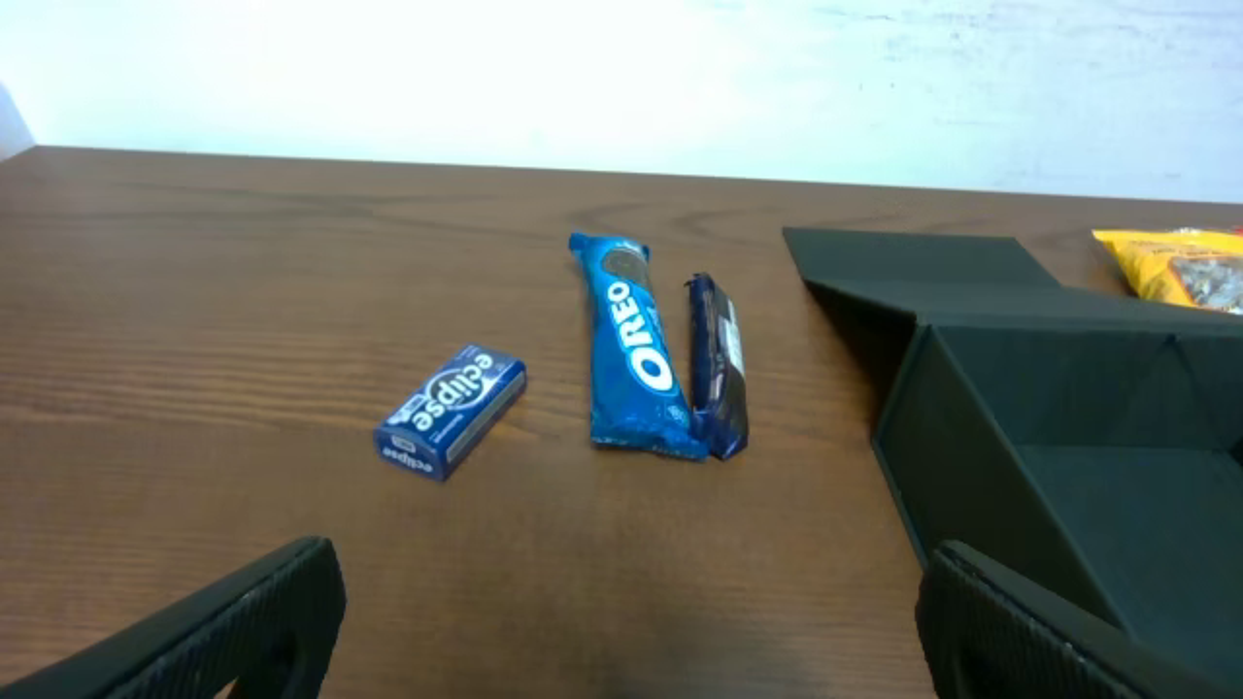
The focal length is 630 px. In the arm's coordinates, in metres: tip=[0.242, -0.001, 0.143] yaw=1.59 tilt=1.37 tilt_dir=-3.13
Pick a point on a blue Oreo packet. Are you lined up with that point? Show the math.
Blue Oreo packet: at (641, 416)
Spot straight below the gripper: below the image
Gap right in the image ≈ 0.014 m
Gap up in the image ≈ 0.164 m
Image right, in the arm's axes = (cos(yaw), sin(yaw)) = (cos(1.59), sin(1.59)) = (-0.019, 1.000)
Image up, in the arm's axes = (-sin(yaw), cos(yaw)) = (-1.000, -0.019)
Move = gap right * image right + gap up * image up = 0.014 * (-0.019, 1.000) + 0.164 * (-1.000, -0.019) = (-0.164, 0.011) m
New position = tip + move = (0.242, -0.001) + (-0.164, 0.011) = (0.078, 0.010) m
Distance to move = sqrt((-0.164)^2 + 0.011^2) = 0.164 m
Lined up (within 0.02 m)? 0.164 >= 0.02, so no
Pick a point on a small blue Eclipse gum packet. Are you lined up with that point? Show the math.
Small blue Eclipse gum packet: at (434, 430)
Spot straight below the gripper: below the image
Gap right in the image ≈ -0.083 m
Gap up in the image ≈ 0.156 m
Image right, in the arm's axes = (cos(yaw), sin(yaw)) = (cos(1.59), sin(1.59)) = (-0.019, 1.000)
Image up, in the arm's axes = (-sin(yaw), cos(yaw)) = (-1.000, -0.019)
Move = gap right * image right + gap up * image up = -0.083 * (-0.019, 1.000) + 0.156 * (-1.000, -0.019) = (-0.154, -0.086) m
New position = tip + move = (0.242, -0.001) + (-0.154, -0.086) = (0.088, -0.087) m
Distance to move = sqrt((-0.154)^2 + (-0.086)^2) = 0.176 m
Lined up (within 0.02 m)? 0.176 >= 0.02, so no
